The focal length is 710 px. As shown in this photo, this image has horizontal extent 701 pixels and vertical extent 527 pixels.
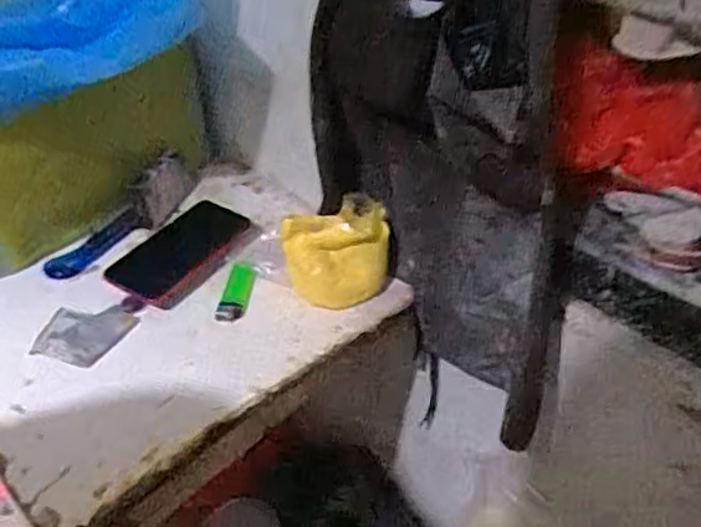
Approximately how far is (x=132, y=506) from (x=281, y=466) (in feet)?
1.469

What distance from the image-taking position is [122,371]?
25.29 inches

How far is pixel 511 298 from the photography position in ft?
2.189

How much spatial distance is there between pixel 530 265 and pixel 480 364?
0.403 feet

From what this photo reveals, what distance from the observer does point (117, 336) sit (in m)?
0.665

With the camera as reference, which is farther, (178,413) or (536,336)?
(536,336)

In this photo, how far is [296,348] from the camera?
65.6cm

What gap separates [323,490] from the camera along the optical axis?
0.953 metres

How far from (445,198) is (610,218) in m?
0.150

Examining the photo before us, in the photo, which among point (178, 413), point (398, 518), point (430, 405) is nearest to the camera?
point (178, 413)

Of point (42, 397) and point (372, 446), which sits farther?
point (372, 446)

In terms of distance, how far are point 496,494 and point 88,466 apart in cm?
48.2

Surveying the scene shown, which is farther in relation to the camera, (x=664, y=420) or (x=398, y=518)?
(x=398, y=518)

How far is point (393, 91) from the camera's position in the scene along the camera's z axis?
0.568 metres

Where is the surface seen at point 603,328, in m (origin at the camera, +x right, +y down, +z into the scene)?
(0.224, 0.058, 0.627)

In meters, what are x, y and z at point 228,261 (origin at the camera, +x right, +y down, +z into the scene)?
(-0.127, -0.002, 0.735)

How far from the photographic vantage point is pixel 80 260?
2.426 feet

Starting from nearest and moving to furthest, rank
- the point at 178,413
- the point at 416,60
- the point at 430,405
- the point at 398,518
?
the point at 416,60
the point at 178,413
the point at 430,405
the point at 398,518

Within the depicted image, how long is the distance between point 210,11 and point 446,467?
604 millimetres

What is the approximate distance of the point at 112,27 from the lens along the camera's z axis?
965mm

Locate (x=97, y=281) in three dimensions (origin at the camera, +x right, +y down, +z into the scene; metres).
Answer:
(-0.252, 0.018, 0.707)

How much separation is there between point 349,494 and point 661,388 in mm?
477

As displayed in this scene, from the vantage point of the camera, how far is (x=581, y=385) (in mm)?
678
